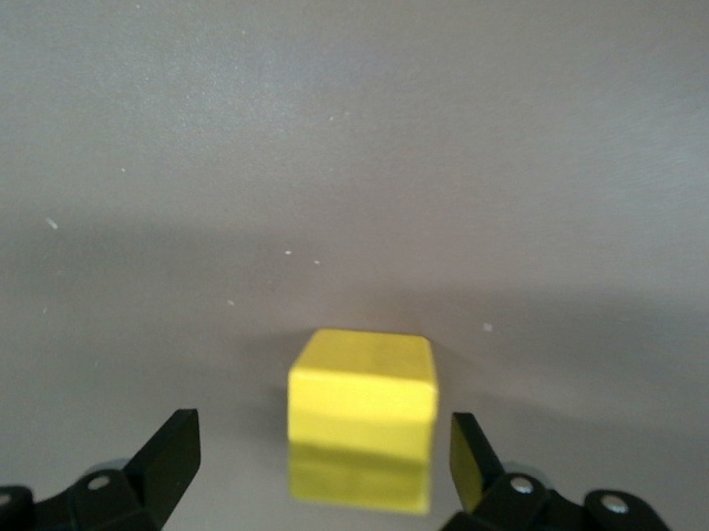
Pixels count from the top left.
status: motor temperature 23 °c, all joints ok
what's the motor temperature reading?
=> 23 °c
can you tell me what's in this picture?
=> a yellow block sits on a plain grey surface with small pale specks, near two black gripper fingers at the bottom edge.
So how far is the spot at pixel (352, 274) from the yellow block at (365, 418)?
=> ~62 mm
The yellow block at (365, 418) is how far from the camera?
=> ~141 mm
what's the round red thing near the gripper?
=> it's actually a yellow block, not a round red thing.
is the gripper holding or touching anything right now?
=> no, its jaws are open with a gap on both sides of the block between them.
